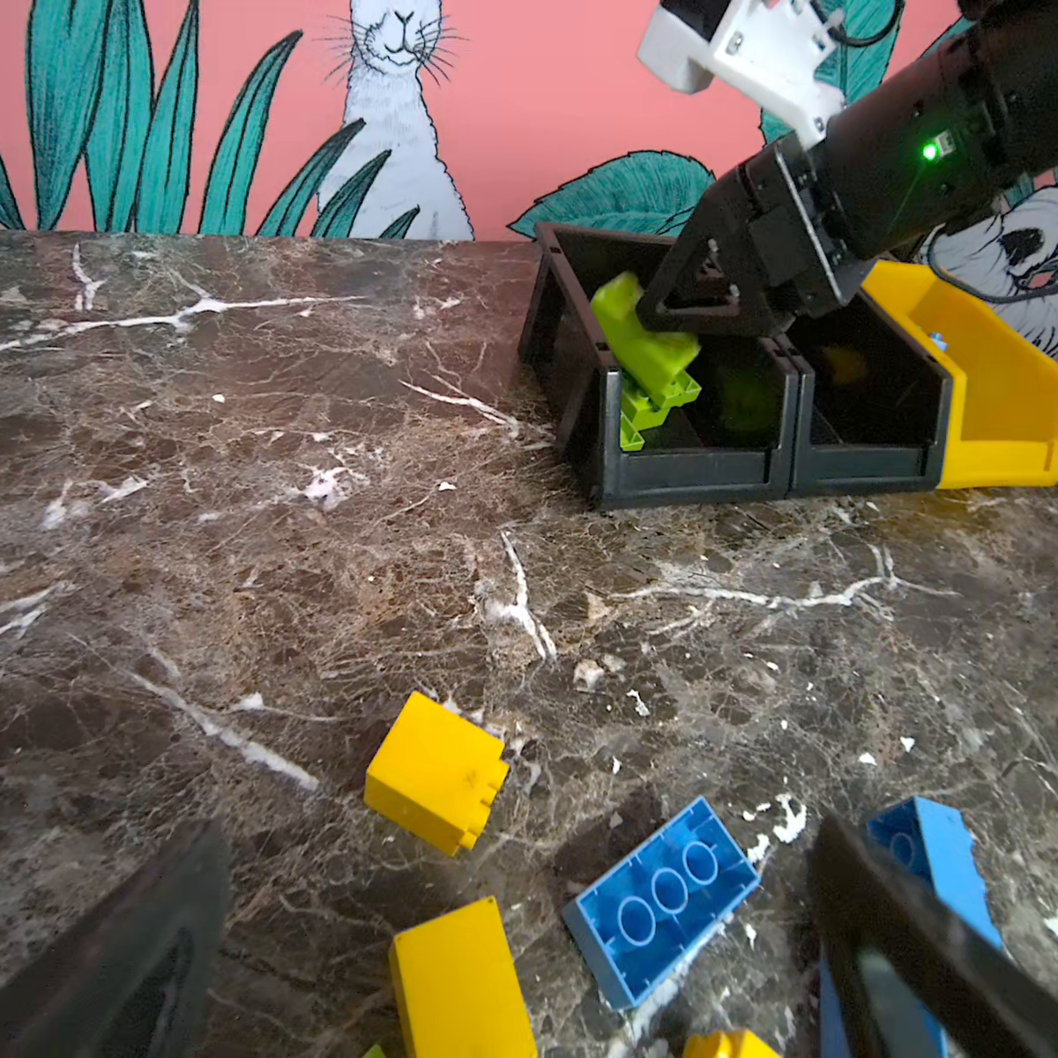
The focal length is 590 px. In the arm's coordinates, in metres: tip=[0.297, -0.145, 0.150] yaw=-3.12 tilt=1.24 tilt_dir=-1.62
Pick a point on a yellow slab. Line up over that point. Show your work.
Yellow slab: at (461, 979)
Going straight down, the gripper lands at: (430, 973)
Offset right in the image ≈ 0.010 m
Offset up in the image ≈ -0.001 m
Image right, in the arm's axes = (cos(yaw), sin(yaw)) = (cos(-3.12), sin(-3.12)) = (-1.000, -0.022)
Image up, in the arm's axes = (-sin(yaw), cos(yaw)) = (0.022, -1.000)
Move = offset right × image right + offset up × image up = 0.010 × (-1.000, -0.022) + (-0.001) × (0.022, -1.000) = (-0.010, 0.001) m
Target = tip + move = (0.297, -0.145) + (-0.010, 0.001) = (0.287, -0.144) m
Length of the move = √((-0.010)² + 0.001²) = 0.010 m
Already lined up (within 0.02 m)? 0.010 < 0.02, so yes
